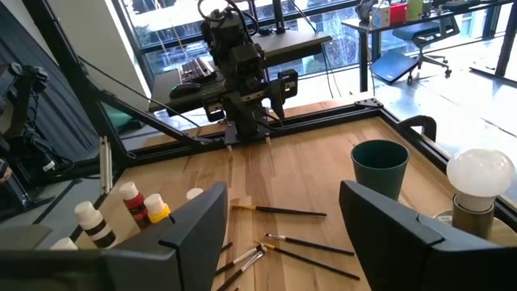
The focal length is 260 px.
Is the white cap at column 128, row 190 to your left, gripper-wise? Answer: yep
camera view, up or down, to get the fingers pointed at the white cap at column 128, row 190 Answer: down
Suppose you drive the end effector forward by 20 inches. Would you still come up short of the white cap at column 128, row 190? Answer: nope
